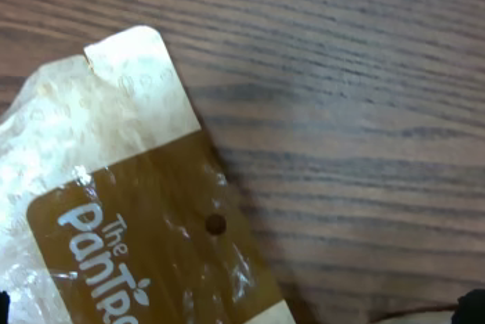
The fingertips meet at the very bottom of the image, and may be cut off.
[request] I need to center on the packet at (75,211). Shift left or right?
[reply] Left
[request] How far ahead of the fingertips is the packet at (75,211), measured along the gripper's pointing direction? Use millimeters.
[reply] Roughly 53 mm
